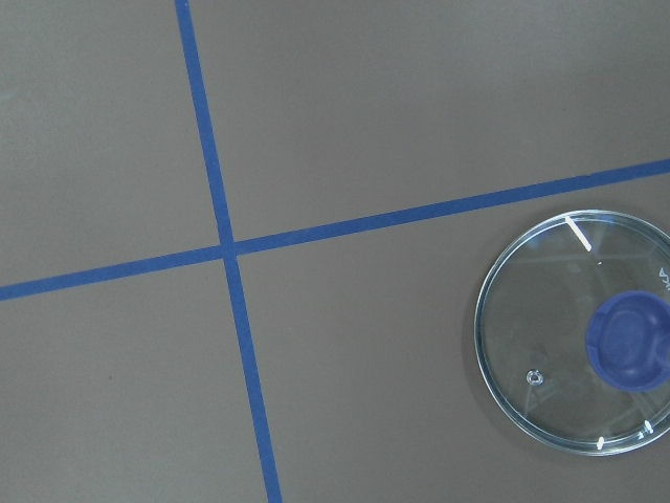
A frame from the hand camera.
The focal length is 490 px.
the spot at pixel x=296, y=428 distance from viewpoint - 14.0 in
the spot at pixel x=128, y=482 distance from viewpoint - 13.9 in
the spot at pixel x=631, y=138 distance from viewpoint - 14.3 in
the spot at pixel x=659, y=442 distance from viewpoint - 14.0 in
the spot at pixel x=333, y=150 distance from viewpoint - 14.2 in
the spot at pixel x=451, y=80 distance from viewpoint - 14.3 in
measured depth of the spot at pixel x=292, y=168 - 14.2 in
